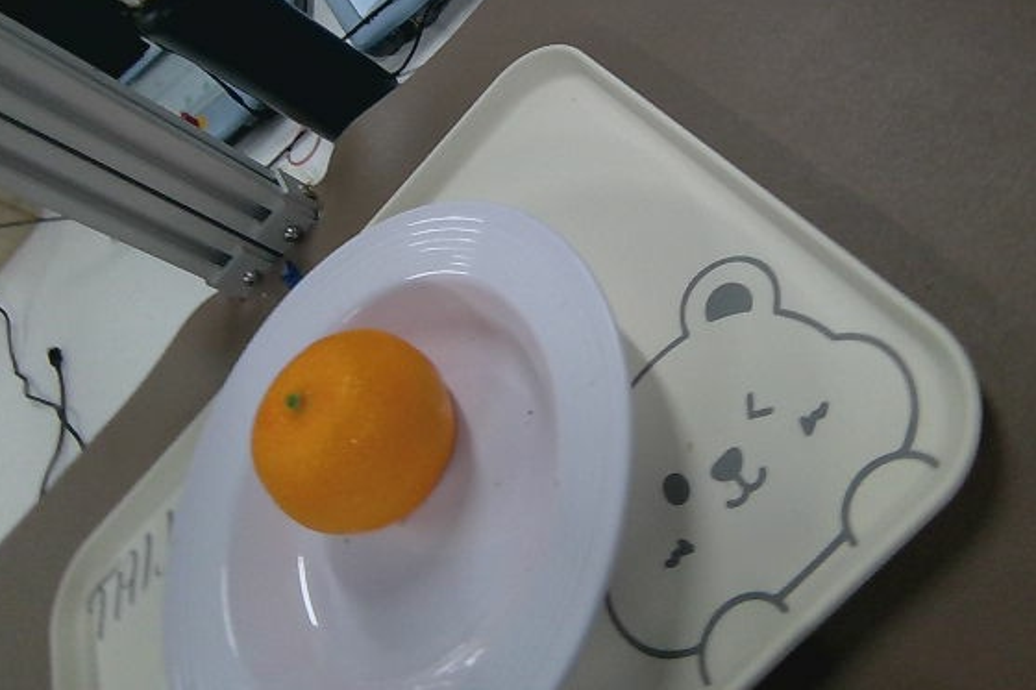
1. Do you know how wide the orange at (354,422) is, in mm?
74 mm, roughly.
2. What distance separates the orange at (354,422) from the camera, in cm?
30.2 cm or so.
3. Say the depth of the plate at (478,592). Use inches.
Close to 11.7 in.
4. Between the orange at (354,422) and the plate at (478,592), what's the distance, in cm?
That's roughly 7.3 cm.
